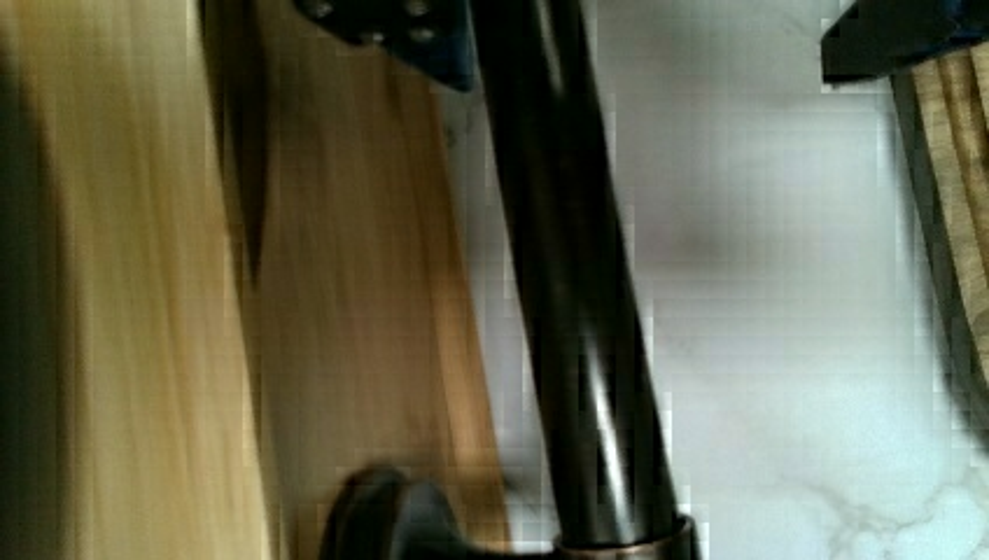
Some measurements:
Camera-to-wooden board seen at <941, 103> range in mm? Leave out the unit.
185
